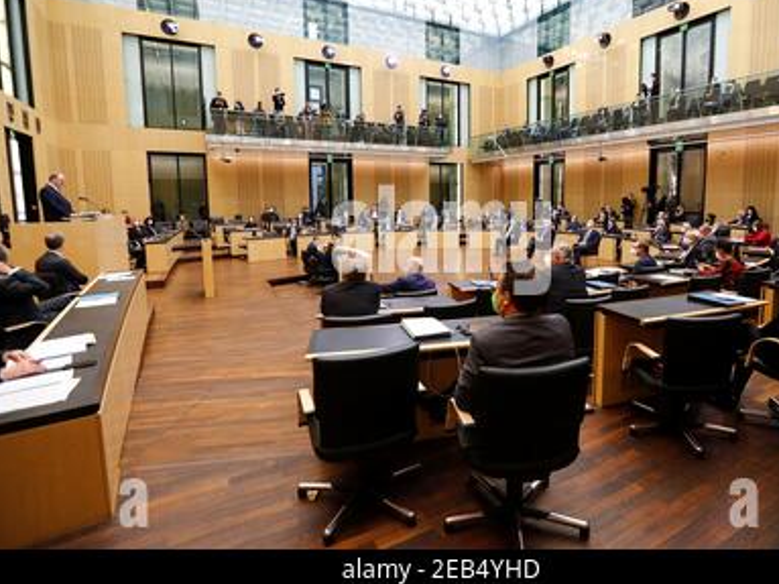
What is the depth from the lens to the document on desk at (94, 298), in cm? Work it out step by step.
Edge pixels: (75, 301), (119, 298)
Physical span across the line of sight ≈ 37.6 cm
Apparent span = √((119 − 75)² + (301 − 298)²) = 44 px
Focal length ≈ 470 px
Distance from the camera = focal length × physical span / apparent span = 470 × 37.6 / 44 = 401.6 cm
